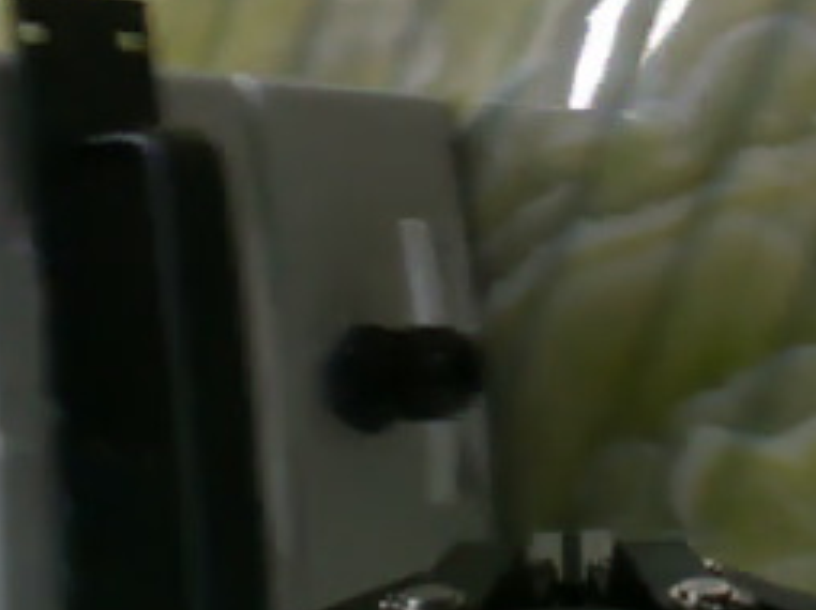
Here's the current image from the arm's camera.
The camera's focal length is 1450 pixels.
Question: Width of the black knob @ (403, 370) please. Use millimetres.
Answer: 23 mm.

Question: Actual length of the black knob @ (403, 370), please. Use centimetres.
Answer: 4.0 cm.

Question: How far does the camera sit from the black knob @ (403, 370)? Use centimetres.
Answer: 37.5 cm.

